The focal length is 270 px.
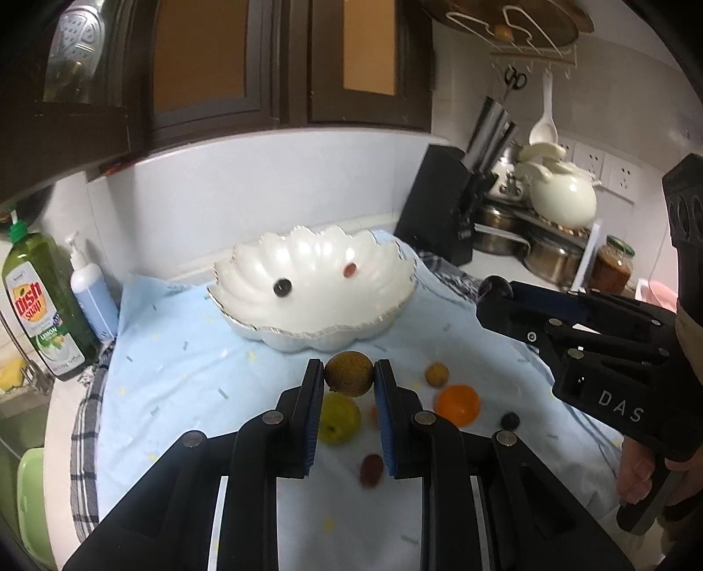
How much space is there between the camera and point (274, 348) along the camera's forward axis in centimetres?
31.5

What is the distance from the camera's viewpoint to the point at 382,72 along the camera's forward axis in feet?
1.52

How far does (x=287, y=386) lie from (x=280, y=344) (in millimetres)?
47

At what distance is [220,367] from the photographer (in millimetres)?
287

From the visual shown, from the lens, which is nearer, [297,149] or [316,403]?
[316,403]

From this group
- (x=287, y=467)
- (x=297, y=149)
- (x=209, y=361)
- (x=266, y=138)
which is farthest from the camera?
(x=297, y=149)

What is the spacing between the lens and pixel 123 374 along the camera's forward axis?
257mm

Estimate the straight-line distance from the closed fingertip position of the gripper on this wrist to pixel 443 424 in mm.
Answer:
67

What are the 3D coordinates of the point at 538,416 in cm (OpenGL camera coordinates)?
(21.0, -13.0, -22.4)

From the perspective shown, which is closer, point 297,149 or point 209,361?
point 209,361

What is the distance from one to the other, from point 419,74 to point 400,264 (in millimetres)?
532

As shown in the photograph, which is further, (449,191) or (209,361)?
(449,191)

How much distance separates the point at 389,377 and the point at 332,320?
0.26 m

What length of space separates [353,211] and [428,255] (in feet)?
0.58

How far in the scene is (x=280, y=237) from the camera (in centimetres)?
45.2

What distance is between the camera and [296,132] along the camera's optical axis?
0.39 m

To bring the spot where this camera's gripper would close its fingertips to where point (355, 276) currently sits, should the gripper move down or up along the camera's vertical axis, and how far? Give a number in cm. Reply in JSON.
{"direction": "up", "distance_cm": 7.1}

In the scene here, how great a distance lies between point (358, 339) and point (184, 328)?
0.824 ft

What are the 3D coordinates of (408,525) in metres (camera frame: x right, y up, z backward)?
(0.048, -0.179, -0.154)

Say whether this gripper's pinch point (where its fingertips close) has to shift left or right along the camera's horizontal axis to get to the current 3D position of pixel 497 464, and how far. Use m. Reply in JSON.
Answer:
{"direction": "right", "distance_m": 0.039}

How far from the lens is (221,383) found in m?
0.27

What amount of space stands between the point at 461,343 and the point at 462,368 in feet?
0.14

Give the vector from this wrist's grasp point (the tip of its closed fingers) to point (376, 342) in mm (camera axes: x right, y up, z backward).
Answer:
(35, -19, -197)

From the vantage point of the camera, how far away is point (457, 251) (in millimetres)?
481

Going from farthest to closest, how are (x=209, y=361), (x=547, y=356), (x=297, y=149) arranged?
(x=297, y=149)
(x=209, y=361)
(x=547, y=356)

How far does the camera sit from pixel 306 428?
7.4 cm

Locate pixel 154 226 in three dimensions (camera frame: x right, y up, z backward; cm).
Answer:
(-30.4, 11.3, -33.2)
